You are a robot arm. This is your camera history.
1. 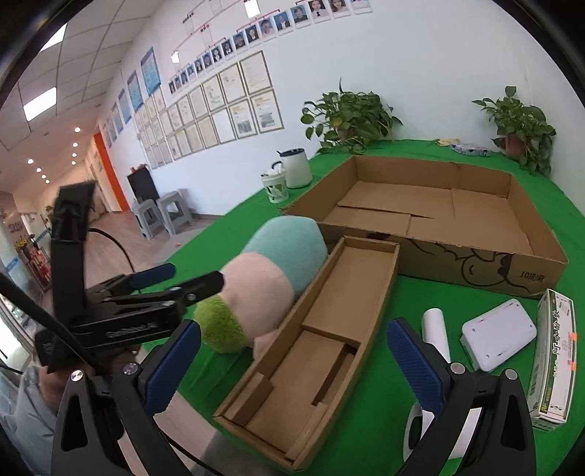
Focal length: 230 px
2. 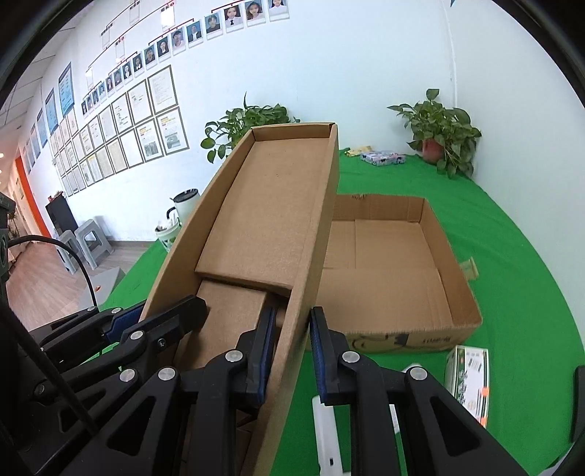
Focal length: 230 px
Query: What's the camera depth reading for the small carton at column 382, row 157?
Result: About 88.2 cm
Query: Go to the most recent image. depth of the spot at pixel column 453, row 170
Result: About 73.3 cm
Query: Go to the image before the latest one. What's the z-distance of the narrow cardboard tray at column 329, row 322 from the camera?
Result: About 21.6 cm
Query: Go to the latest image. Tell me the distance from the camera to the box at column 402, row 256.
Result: About 41.5 cm
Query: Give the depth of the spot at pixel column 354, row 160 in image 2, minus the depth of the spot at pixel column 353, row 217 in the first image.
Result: 50.4 cm
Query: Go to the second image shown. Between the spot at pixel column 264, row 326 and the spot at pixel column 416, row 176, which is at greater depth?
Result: The spot at pixel column 416, row 176
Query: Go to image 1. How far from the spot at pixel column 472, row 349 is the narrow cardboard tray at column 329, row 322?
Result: About 16.2 cm
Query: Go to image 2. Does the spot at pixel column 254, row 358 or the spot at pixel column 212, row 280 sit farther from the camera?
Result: The spot at pixel column 212, row 280
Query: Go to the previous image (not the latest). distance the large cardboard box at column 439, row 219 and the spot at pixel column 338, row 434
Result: About 41.2 cm
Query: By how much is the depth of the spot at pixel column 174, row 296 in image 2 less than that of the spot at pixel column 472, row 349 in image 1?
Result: 3.5 cm
